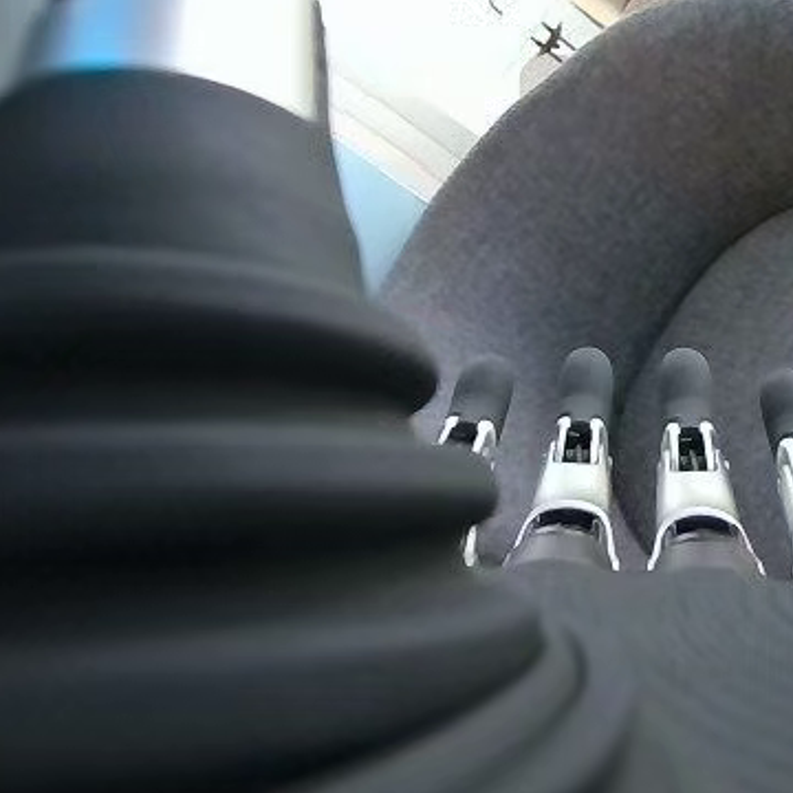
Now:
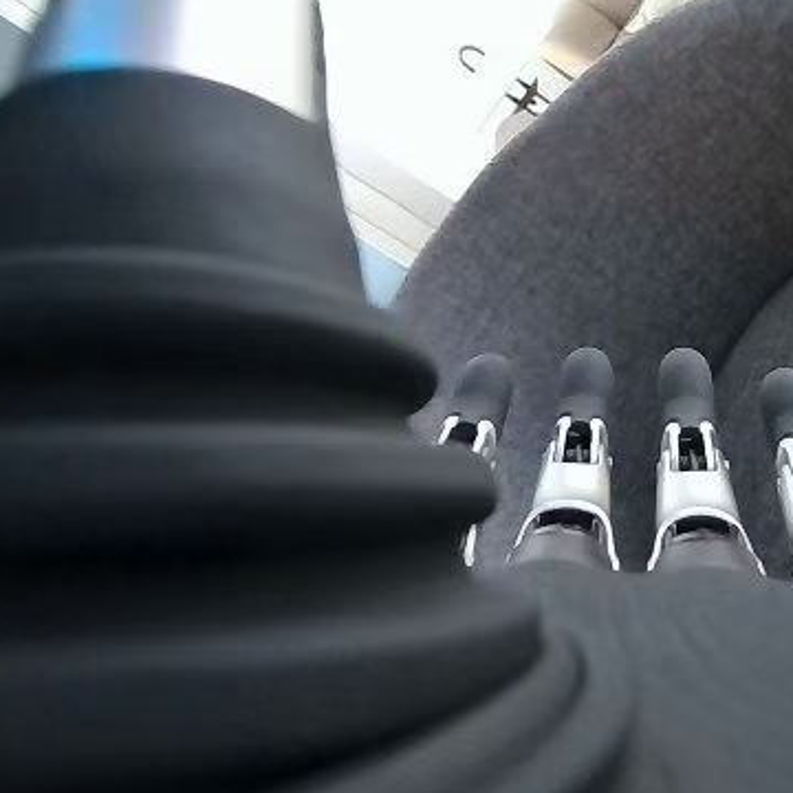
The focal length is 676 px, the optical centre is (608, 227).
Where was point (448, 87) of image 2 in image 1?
[476, 30]
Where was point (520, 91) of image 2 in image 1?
[545, 35]
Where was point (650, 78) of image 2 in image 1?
[632, 61]
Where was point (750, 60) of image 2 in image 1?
[708, 57]
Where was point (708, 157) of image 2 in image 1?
[675, 132]
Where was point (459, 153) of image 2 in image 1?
[484, 90]
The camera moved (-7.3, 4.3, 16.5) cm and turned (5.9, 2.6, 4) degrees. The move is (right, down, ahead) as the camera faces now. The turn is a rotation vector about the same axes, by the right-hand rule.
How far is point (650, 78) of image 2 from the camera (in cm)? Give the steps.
In image 1: (632, 61)
Lens distortion: small
With the camera's turn undone = (632, 61) rotated by (-5.9, -2.6, -4) degrees = (592, 133)
Disparity in x = 592 − 650 = -58 px
Pixels from centre = 592 − 608 = -16 px
Depth = (focal length × move right − pixels from centre × move ahead) / disparity = (676 × (-7.3) − (-16) × 16.5) / (-58) = (-4934.8 − (-264)) / (-58) = -4670.8 / (-58) = 80.5 cm
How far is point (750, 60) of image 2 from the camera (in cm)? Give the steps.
In image 1: (708, 57)
Lens distortion: small
With the camera's turn undone = (708, 57) rotated by (-5.9, -2.6, -4) degrees = (666, 125)
Disparity in x = 666 − 750 = -84 px
Pixels from centre = 666 − 608 = 58 px
Depth = (focal length × move right − pixels from centre × move ahead) / disparity = (676 × (-7.3) − 58 × 16.5) / (-84) = (-4934.8 − 957) / (-84) = -5891.8 / (-84) = 70.1 cm
